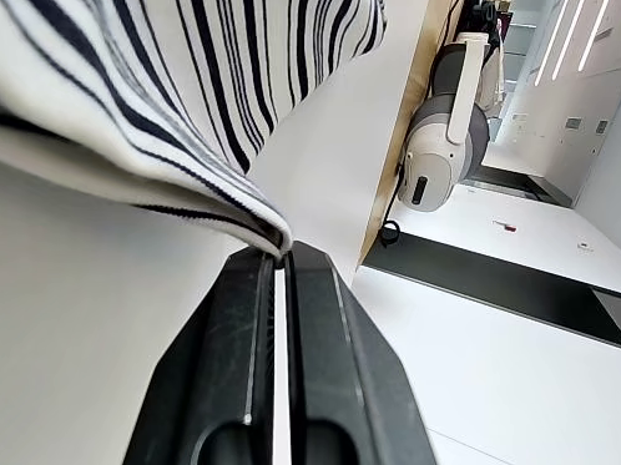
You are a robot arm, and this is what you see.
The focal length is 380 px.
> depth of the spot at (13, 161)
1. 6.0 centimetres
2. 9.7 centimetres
1. 6.0 centimetres
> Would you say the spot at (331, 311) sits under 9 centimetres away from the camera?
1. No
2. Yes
2. Yes
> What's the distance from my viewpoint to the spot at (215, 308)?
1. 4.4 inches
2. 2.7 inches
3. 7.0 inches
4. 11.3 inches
2. 2.7 inches
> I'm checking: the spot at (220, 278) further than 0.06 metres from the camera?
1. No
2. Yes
2. Yes
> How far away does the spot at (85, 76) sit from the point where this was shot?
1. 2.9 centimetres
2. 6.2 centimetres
2. 6.2 centimetres
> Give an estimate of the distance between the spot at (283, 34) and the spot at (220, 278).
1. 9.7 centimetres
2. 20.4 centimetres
1. 9.7 centimetres
